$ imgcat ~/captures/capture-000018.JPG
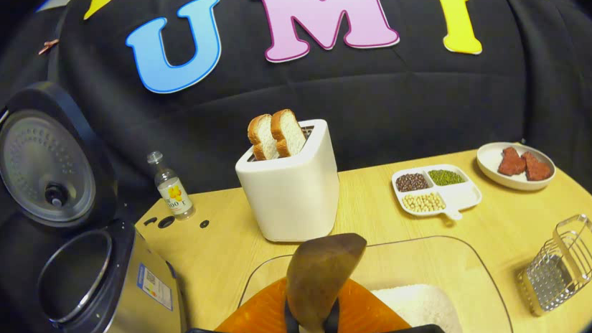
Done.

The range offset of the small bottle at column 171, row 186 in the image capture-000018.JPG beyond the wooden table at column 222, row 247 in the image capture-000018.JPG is 8.0 centimeters.
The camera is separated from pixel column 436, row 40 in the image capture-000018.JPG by 47.3 centimeters.
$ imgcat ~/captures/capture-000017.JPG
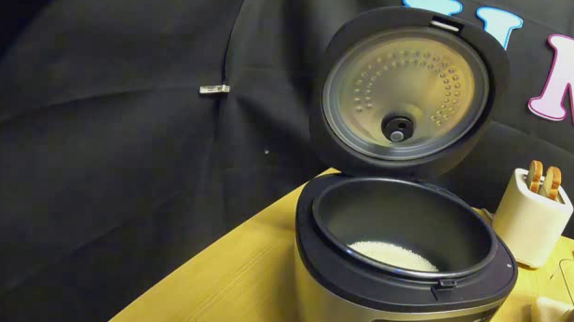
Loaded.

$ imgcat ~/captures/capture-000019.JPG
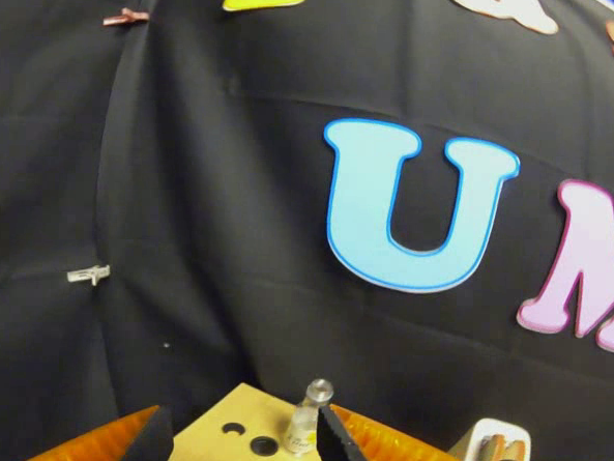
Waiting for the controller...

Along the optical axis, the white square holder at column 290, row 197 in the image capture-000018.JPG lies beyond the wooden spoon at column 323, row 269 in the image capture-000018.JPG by 22.9 centimeters.
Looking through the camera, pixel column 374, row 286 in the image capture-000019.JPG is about 55.6 centimeters away.
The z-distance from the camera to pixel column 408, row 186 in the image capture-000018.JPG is 41.6 centimeters.
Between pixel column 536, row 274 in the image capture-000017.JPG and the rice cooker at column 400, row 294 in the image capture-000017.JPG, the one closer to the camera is the rice cooker at column 400, row 294 in the image capture-000017.JPG.
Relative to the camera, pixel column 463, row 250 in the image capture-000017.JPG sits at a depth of 29.6 centimeters.
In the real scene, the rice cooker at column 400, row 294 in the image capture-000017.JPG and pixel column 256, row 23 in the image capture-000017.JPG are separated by 95.1 centimeters, point to point.
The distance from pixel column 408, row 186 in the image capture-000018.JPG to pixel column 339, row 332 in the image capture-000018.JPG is 40.7 centimeters.
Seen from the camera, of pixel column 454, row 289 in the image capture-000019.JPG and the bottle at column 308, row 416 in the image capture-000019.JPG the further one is pixel column 454, row 289 in the image capture-000019.JPG.
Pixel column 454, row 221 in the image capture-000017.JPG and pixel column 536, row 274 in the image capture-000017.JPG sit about 29.2 centimeters from each other.
